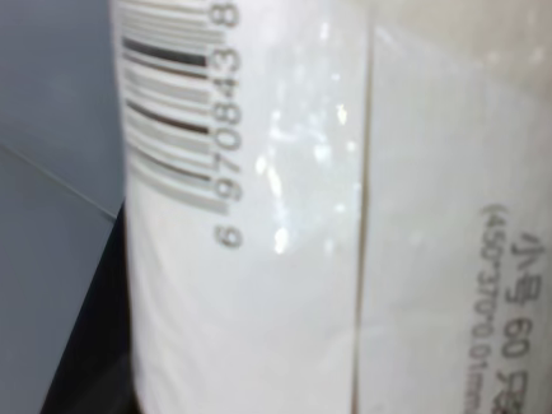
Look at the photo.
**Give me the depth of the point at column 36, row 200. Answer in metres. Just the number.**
0.574

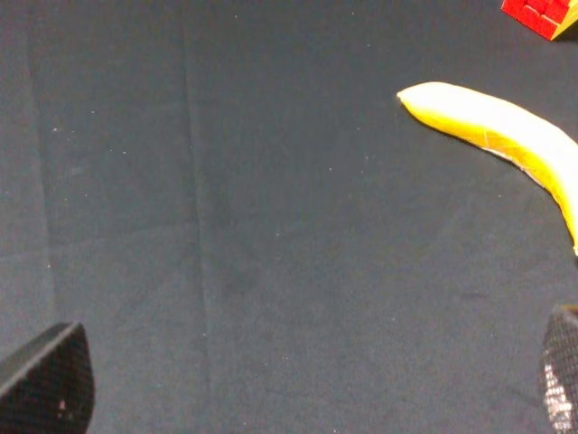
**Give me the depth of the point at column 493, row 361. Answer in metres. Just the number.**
0.348

